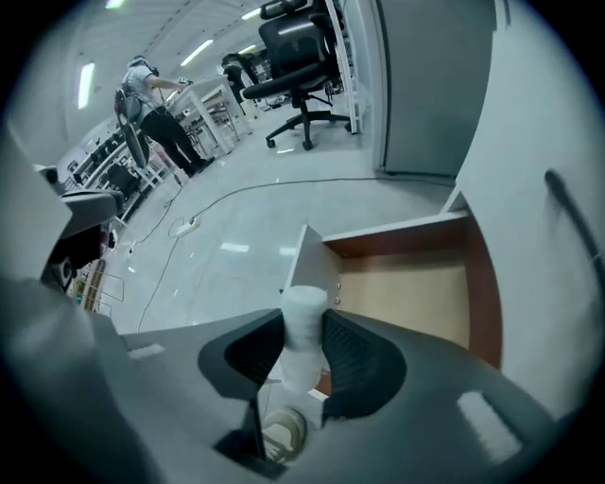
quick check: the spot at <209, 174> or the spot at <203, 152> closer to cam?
the spot at <209, 174>
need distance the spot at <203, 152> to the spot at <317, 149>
170.1 cm
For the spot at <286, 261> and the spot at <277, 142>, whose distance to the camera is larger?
the spot at <277, 142>
